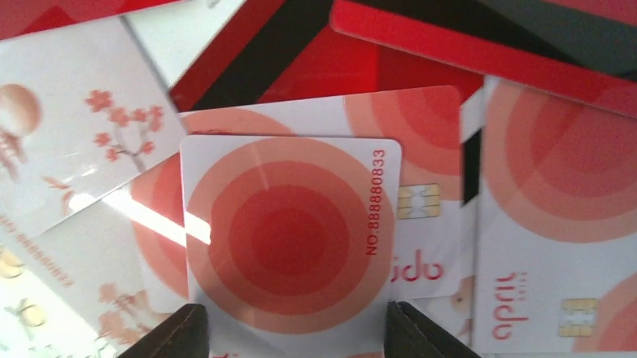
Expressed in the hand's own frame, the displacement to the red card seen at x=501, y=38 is 4.5 centimeters to the right, 7.1 centimeters up and 1.6 centimeters forward.
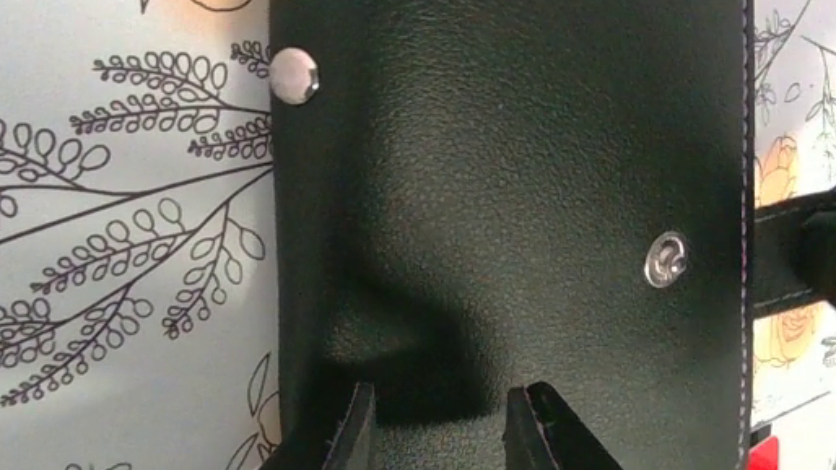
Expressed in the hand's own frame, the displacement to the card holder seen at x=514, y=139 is 1.0 centimeters to the right, 3.4 centimeters up and 1.6 centimeters forward.
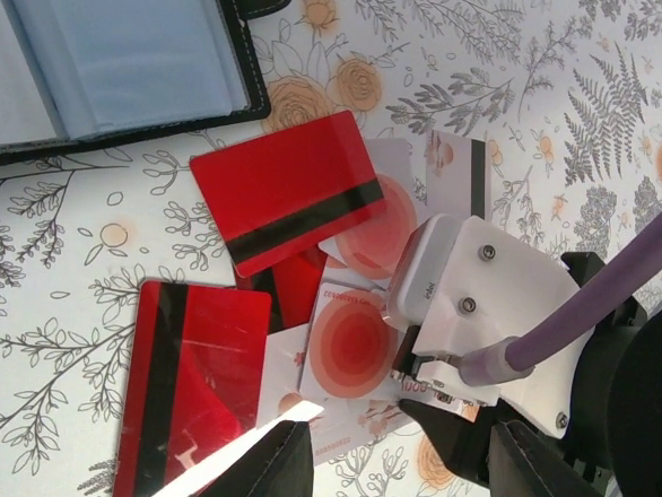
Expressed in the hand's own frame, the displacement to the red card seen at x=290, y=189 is 5.2 centimeters to the left, 1.0 centimeters up and 14.9 centimeters forward.
